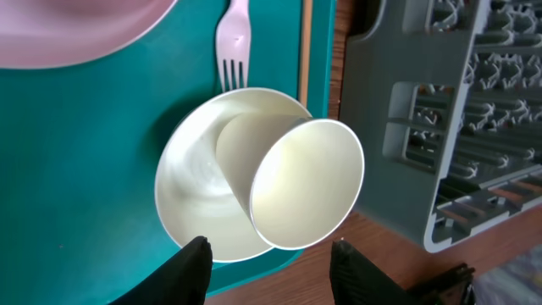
the cup at [290, 161]–the fork at [234, 35] distance:
97 mm
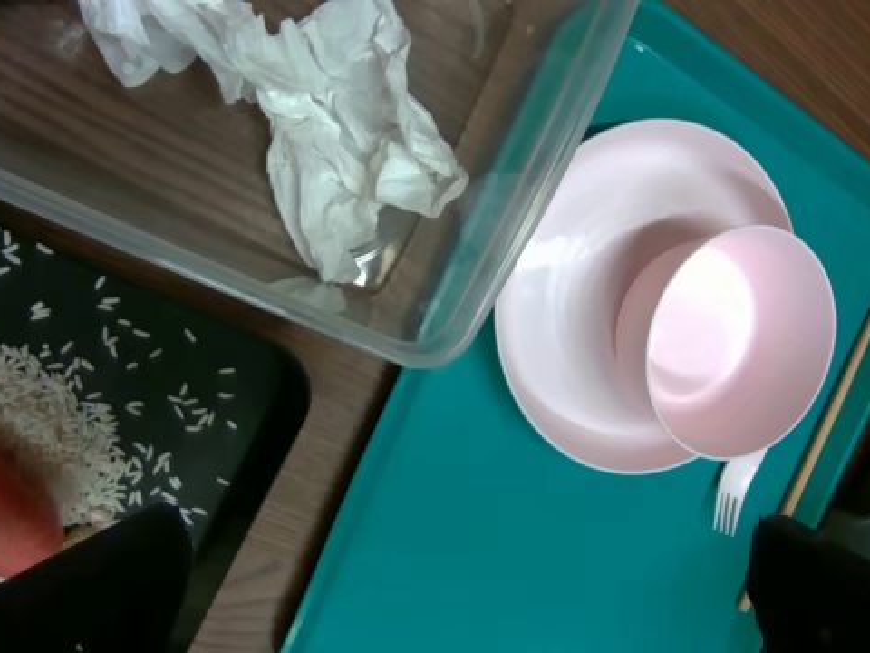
the white fork at [733, 490]–the pale pink bowl at [736, 345] distance:
93 mm
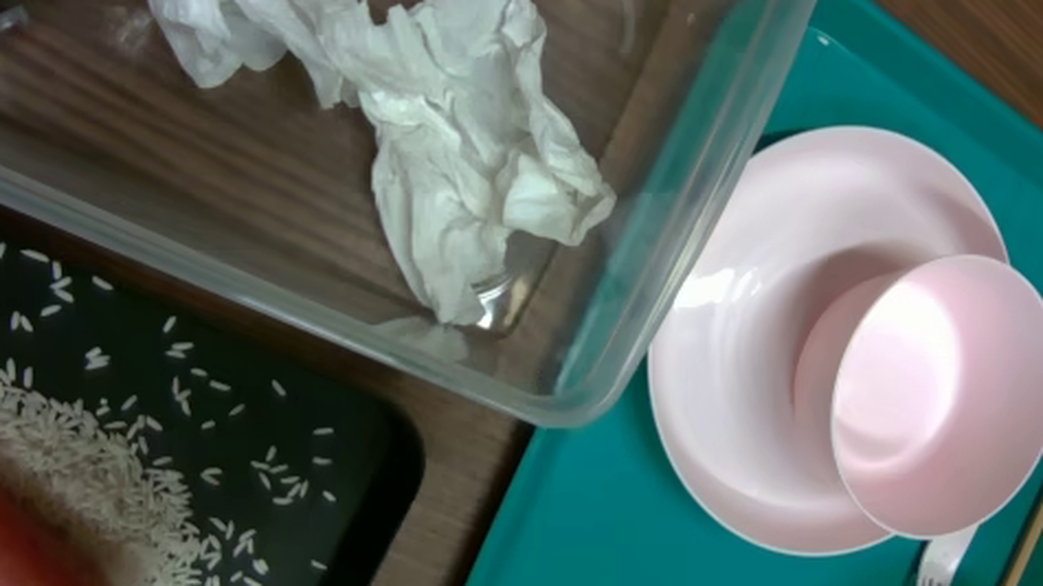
the white fork at [936, 565]–the pale pink bowl at [932, 352] distance:
111 mm
